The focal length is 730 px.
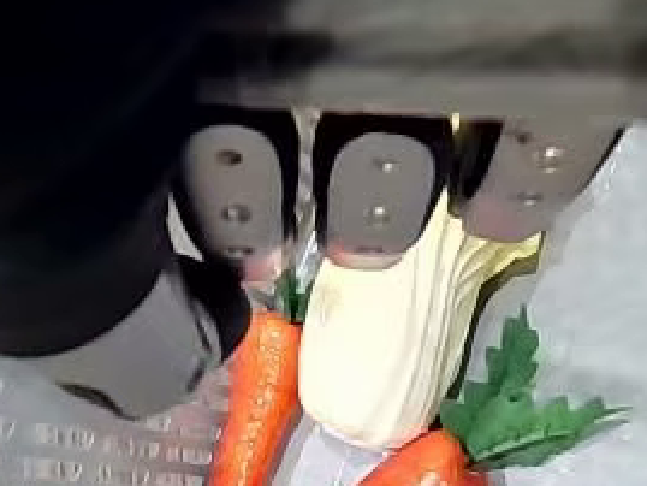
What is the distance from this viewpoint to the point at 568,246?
335 millimetres

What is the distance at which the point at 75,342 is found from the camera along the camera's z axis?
82 mm

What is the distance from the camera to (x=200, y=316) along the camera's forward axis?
104mm

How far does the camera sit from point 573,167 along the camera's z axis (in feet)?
0.321

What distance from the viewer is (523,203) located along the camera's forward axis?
4.19 inches

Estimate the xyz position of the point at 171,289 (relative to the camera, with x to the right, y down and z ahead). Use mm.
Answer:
(-20, 6, 92)

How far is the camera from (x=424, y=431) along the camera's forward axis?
30.9 centimetres

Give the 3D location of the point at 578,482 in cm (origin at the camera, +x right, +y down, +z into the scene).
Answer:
(10.5, 9.9, 30.5)

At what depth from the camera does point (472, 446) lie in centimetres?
30.6

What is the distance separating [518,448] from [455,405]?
30 mm

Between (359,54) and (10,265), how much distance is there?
0.037 metres

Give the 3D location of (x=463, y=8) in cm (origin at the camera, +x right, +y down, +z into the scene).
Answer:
(1.0, -1.8, 5.8)

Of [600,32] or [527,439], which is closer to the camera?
[600,32]

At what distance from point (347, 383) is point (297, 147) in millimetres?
222

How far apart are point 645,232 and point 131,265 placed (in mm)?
296

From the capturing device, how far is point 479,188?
10.6 centimetres

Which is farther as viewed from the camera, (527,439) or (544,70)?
(527,439)

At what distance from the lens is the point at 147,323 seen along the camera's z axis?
0.089m

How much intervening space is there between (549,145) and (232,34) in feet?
0.156
